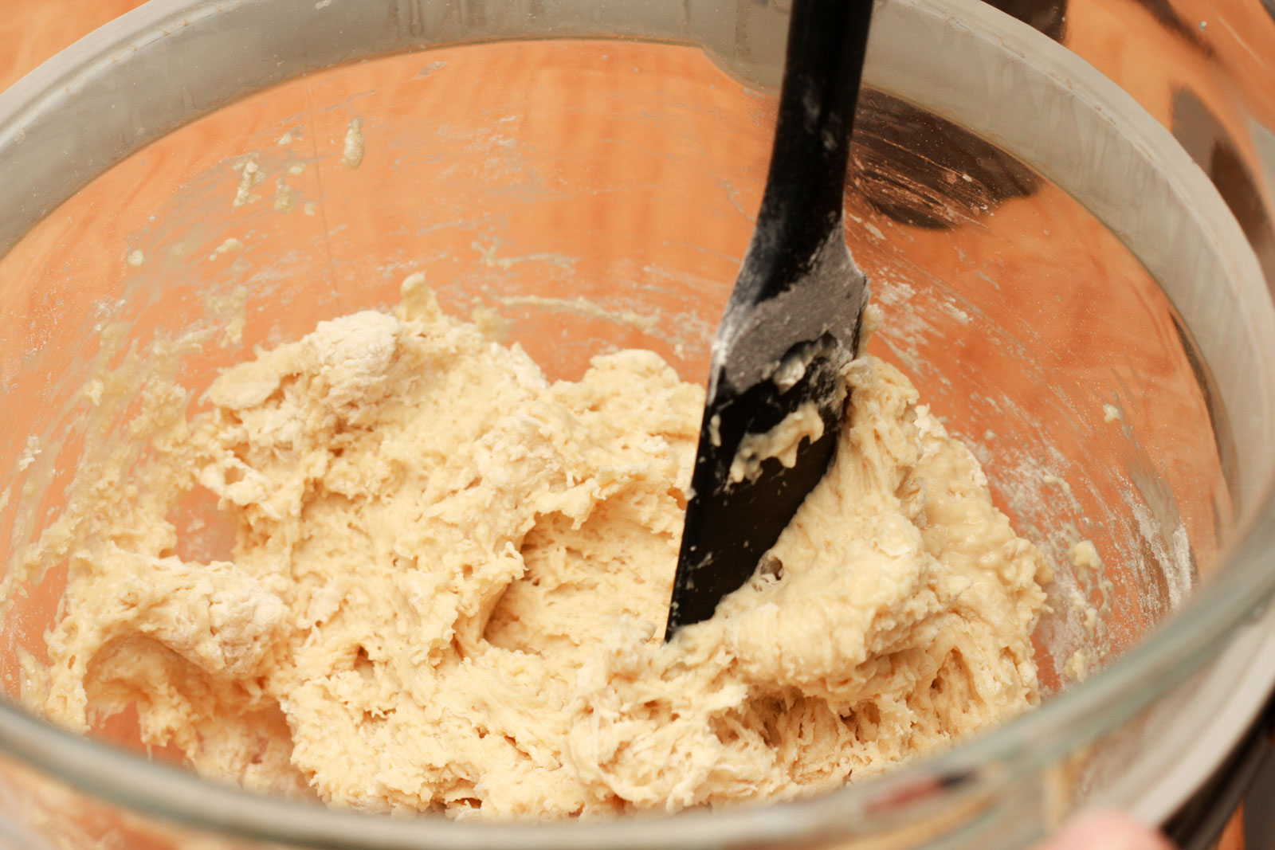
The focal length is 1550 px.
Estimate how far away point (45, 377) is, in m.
0.289
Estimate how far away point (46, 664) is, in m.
0.282
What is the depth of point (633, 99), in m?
0.319
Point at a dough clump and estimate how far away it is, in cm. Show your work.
Pixel: (531, 590)
Opposite edges: (72, 567), (1036, 613)
Size in the image = √((1036 − 72)² + (613 − 567)²) = 965 px
Real size ≈ 18.0 cm
Depth = focal length × real size / size in the image = 1550 × 18.0 / 965 = 28.9 cm
